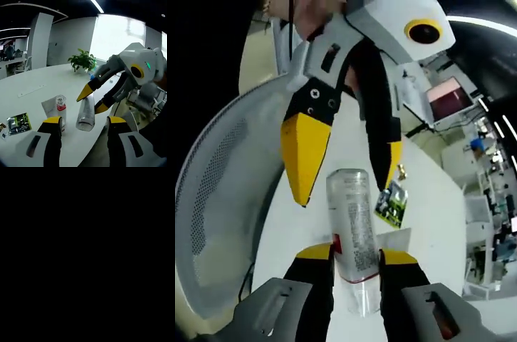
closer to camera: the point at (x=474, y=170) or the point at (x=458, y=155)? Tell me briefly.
Closer: the point at (x=474, y=170)

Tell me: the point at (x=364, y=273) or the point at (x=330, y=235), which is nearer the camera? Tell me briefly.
That's the point at (x=364, y=273).

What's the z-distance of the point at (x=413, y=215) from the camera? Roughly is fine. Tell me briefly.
Estimated at 51cm.

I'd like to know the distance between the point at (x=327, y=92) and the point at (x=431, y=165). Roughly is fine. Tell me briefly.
I get 80cm.

